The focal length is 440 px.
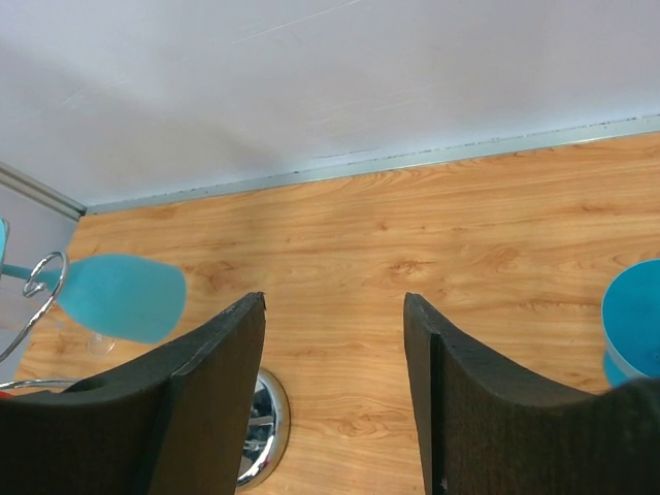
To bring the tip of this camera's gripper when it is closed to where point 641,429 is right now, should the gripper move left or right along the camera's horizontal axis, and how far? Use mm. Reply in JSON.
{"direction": "right", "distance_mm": 22}

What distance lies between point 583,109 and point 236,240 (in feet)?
1.69

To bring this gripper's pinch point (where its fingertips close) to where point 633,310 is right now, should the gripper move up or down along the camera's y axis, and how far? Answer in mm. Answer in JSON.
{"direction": "down", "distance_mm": 26}

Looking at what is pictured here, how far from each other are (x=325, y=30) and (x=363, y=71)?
2.64 inches

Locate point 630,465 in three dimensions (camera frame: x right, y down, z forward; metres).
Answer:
(0.023, 0.017, 0.033)

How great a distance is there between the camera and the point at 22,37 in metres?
0.56

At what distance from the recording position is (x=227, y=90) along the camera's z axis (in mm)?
582

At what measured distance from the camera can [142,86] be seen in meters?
0.60

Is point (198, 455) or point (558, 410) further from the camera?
point (198, 455)

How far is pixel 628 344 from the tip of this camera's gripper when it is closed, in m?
0.27

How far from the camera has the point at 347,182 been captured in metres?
0.65

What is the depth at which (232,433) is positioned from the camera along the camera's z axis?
109mm

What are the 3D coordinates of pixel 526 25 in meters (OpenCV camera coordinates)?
(0.194, -0.219, 0.424)

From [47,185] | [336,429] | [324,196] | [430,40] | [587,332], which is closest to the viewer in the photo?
[587,332]

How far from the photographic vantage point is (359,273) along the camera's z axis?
0.58 m

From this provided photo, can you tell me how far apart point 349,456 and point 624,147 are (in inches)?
18.13

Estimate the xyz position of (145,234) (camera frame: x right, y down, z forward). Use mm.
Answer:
(-338, -24, 831)

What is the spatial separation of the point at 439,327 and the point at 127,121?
0.69 metres

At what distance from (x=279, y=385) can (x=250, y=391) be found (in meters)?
0.45

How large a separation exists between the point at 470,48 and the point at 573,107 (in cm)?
15.5

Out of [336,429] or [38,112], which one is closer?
[336,429]

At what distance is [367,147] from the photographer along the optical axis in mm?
647

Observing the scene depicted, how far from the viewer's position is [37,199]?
93.4 centimetres

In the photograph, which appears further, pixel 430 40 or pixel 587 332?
pixel 430 40

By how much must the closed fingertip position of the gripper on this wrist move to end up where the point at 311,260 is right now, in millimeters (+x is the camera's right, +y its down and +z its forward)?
(-25, -1, 474)

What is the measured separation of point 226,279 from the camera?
68.5 cm

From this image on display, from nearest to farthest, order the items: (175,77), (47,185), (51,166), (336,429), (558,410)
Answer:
(558,410)
(336,429)
(175,77)
(51,166)
(47,185)
